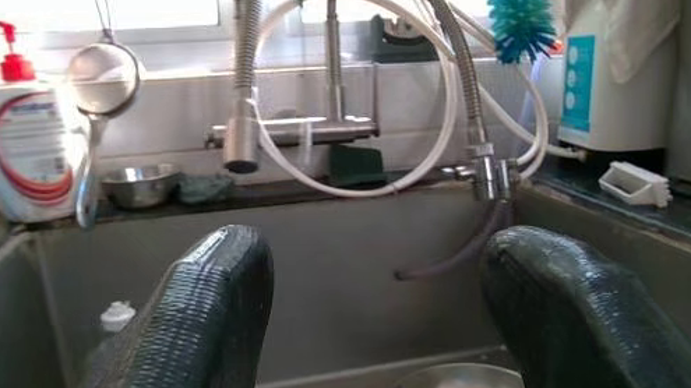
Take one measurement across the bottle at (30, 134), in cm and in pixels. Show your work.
True size: about 15.0 cm
Opposite edges: (30, 62), (30, 221)
Apparent size = 221 - 62 = 159 px
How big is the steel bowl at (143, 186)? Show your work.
True size: about 7.0 cm
Opposite edges: (106, 191), (178, 183)
Apparent size = sqrt((178 - 106)^2 + (191 - 183)^2) = 72 px
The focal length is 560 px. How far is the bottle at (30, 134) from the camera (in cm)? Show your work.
Depth = focal length * true size / apparent size = 560 * 15.0 / 159 = 52.8 cm
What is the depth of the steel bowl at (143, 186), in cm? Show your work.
Depth = focal length * true size / apparent size = 560 * 7.0 / 72 = 54.4 cm
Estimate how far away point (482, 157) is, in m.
0.508
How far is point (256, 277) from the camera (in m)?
0.092
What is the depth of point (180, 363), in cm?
6.0
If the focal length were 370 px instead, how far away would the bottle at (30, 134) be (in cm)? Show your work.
Depth = focal length * true size / apparent size = 370 * 15.0 / 159 = 34.9 cm
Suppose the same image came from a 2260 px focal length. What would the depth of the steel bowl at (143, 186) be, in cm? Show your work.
Depth = focal length * true size / apparent size = 2260 * 7.0 / 72 = 219.7 cm
